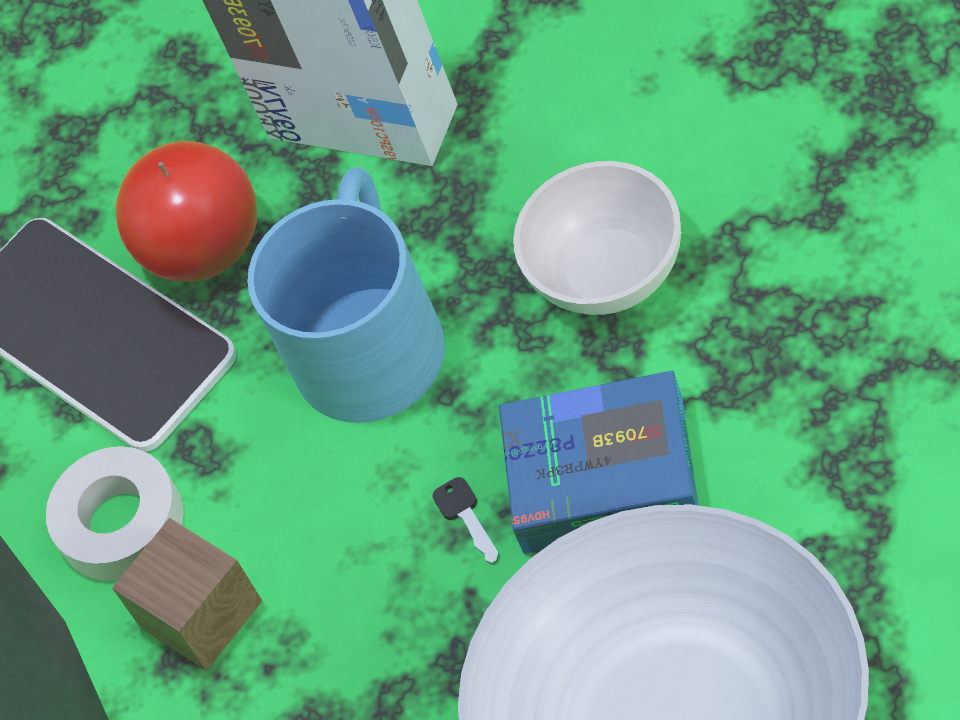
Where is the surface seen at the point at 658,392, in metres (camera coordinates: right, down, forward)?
(0.084, 0.015, 1.461)

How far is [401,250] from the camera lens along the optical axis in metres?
1.467

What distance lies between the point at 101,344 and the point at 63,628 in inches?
8.68

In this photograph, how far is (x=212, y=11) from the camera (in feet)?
5.013

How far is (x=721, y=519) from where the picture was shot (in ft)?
4.604

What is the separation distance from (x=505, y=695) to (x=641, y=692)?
0.205 feet

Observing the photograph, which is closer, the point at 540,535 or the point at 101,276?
the point at 540,535

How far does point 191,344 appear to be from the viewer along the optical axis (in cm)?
155.6

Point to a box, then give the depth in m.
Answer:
[595,455], 1.451 m

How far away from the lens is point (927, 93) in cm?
154.6

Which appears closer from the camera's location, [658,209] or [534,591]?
[534,591]

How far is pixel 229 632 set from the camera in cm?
146.8

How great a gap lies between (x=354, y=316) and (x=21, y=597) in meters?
0.305

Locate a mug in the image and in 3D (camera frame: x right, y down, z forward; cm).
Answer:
(337, 288), at (-7.1, -3.6, 154.9)

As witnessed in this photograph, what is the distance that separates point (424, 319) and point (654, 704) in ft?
0.740

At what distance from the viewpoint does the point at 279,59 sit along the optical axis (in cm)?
154.7

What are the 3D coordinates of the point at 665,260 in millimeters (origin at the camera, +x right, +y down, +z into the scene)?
(89, -48, 1487)

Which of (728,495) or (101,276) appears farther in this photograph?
(101,276)

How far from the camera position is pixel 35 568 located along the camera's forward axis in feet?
4.980
